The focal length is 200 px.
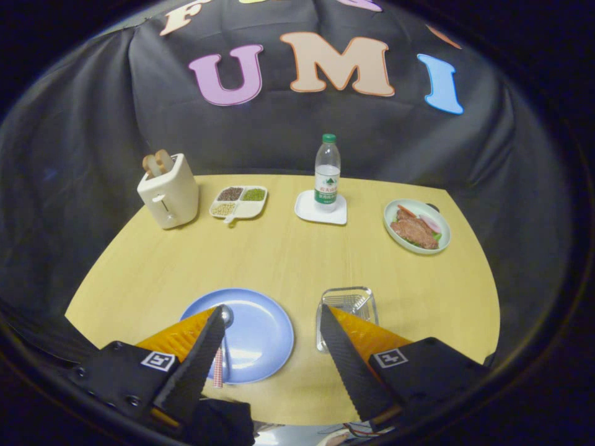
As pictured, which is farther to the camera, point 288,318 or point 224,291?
point 224,291

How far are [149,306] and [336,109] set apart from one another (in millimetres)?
814

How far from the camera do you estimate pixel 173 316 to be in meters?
0.300

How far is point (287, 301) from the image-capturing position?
34.4cm

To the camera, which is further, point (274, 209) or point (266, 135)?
point (266, 135)

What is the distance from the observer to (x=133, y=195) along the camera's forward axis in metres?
0.755

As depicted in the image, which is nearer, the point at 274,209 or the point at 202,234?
the point at 202,234

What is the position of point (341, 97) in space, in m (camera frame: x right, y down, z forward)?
(0.155, -0.467, 0.529)

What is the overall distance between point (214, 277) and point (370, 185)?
1.905 feet

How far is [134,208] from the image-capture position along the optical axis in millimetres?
784

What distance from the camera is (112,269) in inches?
14.44

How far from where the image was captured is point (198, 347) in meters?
0.074

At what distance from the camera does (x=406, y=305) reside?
1.063 ft

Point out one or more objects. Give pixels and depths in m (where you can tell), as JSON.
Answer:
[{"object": "toaster", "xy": [169, 195], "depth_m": 0.432}, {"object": "water bottle", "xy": [327, 170]}, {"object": "blue plate", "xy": [259, 334], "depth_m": 0.286}, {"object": "patterned handle", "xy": [217, 368], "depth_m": 0.212}, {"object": "wire cutlery holder", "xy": [347, 300]}, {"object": "spoon", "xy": [225, 319]}]

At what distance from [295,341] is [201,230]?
1.265 ft

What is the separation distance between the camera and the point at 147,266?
389 mm

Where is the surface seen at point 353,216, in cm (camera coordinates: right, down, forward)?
(15.1, -2.1, 53.3)

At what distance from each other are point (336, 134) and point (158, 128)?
751mm
